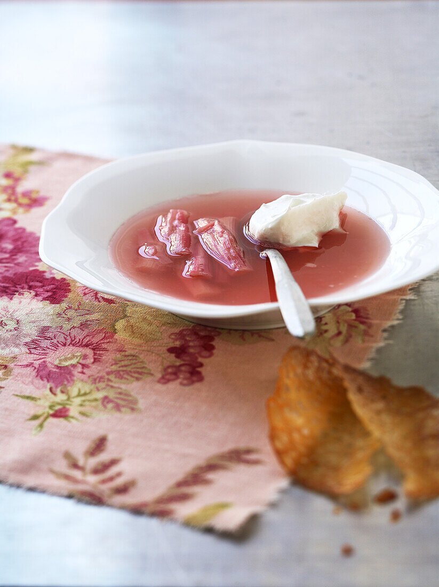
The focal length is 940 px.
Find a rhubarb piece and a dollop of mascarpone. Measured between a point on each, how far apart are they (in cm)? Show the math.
Rhubarb piece: pixel (221, 244), depth ≈ 56.9 cm
Dollop of mascarpone: pixel (297, 218), depth ≈ 55.3 cm
Gap across the image ≈ 4.7 cm
Depth gap = 56.9 − 55.3 = 1.6 cm
Distance = √(gap across the image² + depth gap²) = √(4.7² + 1.6²) = 5.0 cm
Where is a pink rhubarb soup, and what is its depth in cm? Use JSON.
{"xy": [229, 258], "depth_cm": 55.6}
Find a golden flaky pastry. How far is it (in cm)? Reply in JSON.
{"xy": [318, 427], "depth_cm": 44.6}
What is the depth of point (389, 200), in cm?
58.1
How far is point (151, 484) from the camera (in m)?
0.436
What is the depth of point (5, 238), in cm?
65.4
